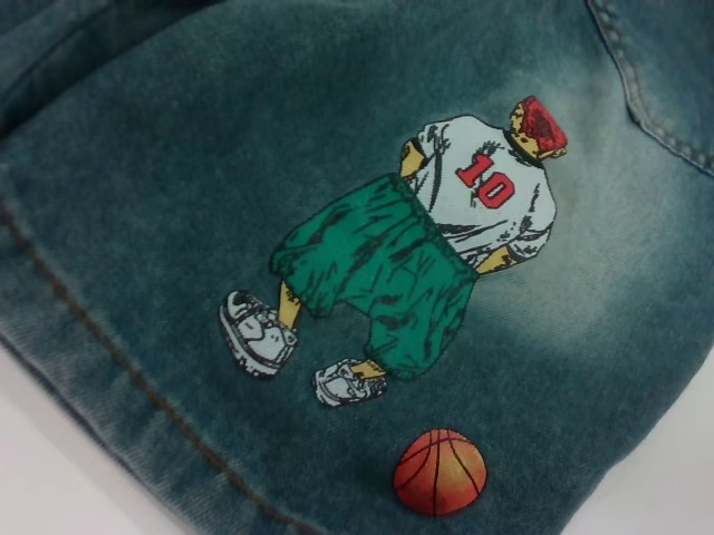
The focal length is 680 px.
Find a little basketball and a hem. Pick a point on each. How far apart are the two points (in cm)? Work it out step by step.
Little basketball: pixel (441, 472), depth: about 20.8 cm
Hem: pixel (106, 357), depth: about 17.4 cm
Offset in the image plane: about 9.8 cm
Depth offset = 20.8 - 17.4 = 3.4 cm
Total distance = sqrt(offset in the image plane^2 + depth offset^2) = sqrt(9.8^2 + 3.4^2) = 10.4 cm
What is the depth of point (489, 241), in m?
0.24
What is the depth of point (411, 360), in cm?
21.7
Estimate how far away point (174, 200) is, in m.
0.19
